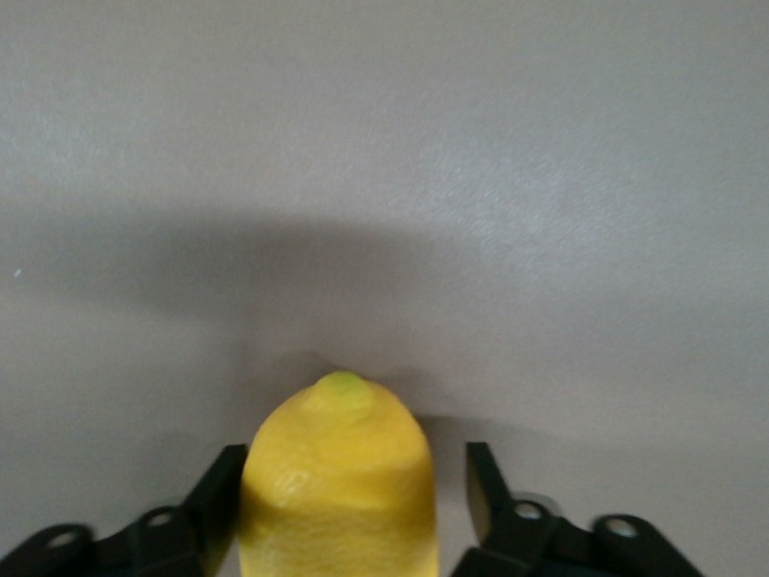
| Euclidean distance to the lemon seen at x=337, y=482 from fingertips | 4.1 centimeters. |
